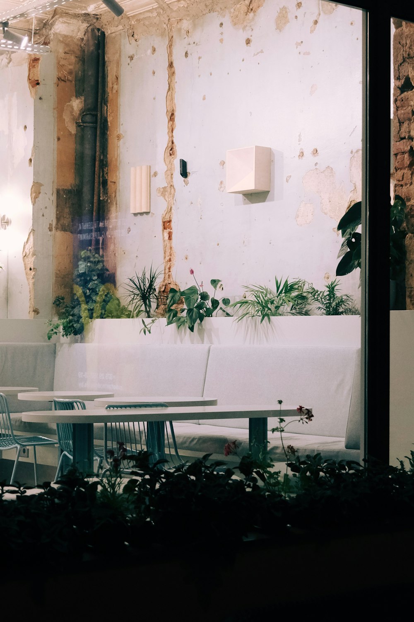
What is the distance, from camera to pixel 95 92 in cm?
286

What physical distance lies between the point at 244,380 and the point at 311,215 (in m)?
0.91

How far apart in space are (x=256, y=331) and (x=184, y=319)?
31 cm

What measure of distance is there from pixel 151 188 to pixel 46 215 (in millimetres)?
583

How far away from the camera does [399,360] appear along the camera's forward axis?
312 cm

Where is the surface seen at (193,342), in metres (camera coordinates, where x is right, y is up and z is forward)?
(-0.06, -0.13, 3.08)

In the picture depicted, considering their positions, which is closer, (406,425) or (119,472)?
(119,472)

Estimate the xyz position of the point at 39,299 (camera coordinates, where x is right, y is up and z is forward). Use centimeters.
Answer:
(-62, 4, 268)

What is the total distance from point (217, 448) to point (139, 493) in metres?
0.92

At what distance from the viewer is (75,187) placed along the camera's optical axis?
2.79 meters

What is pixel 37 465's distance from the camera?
2.53 meters

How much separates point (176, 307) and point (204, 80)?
3.43 ft

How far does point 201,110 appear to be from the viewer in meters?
3.31

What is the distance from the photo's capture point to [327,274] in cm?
325

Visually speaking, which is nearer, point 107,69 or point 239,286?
point 107,69

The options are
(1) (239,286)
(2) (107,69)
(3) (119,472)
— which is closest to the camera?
(3) (119,472)

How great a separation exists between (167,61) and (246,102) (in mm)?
414

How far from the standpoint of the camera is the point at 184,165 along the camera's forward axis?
3.33 m

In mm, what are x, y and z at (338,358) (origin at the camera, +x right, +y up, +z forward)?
(543, -195, 2988)

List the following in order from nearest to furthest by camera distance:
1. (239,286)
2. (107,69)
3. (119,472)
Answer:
(119,472), (107,69), (239,286)

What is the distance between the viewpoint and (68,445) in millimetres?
2543

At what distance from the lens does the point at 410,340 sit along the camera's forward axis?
3230 millimetres

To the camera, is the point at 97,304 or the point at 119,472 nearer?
the point at 119,472
